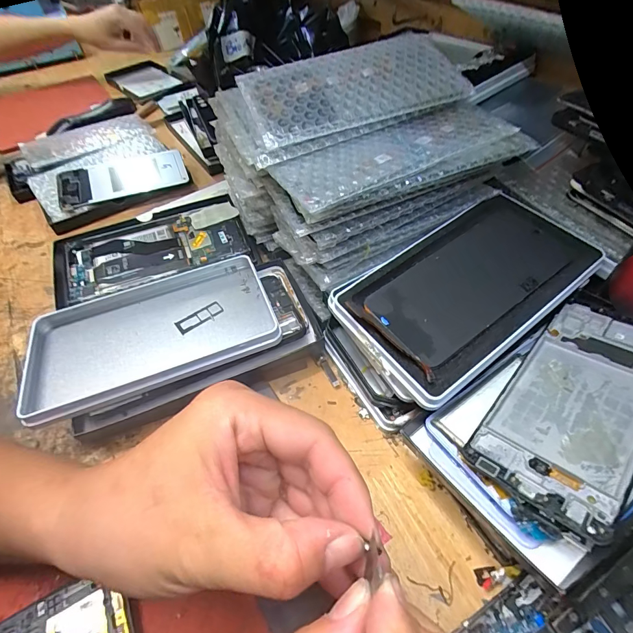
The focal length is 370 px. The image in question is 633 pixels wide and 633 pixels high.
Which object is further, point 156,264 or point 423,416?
point 156,264

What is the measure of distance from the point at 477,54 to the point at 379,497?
37.7 cm

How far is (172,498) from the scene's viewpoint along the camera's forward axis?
0.470ft

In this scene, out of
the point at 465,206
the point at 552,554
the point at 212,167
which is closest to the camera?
the point at 552,554

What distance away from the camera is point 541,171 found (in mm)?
321

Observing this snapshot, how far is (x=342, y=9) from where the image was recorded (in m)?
0.441

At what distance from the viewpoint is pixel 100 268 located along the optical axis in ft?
1.125

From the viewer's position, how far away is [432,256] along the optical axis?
0.284m

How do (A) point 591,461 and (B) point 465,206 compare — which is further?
(B) point 465,206

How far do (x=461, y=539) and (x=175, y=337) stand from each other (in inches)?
9.67

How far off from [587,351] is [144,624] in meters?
0.310

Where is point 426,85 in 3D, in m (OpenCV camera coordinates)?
(0.084, -0.177, 0.287)

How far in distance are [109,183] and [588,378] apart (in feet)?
1.893

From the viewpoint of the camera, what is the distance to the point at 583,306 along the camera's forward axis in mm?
266

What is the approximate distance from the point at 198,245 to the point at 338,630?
0.317 metres

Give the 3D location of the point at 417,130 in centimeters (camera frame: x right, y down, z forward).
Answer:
(7.7, -14.2, 28.4)

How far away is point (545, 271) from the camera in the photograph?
26.9 cm

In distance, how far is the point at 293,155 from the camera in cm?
27.7

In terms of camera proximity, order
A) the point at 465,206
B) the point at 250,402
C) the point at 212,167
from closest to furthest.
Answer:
the point at 250,402
the point at 465,206
the point at 212,167

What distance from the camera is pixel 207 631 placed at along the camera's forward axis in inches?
8.12

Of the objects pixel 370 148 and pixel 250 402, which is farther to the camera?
pixel 370 148

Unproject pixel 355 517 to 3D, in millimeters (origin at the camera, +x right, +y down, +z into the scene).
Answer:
(15, 77, 144)

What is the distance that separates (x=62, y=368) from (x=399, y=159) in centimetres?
29.1
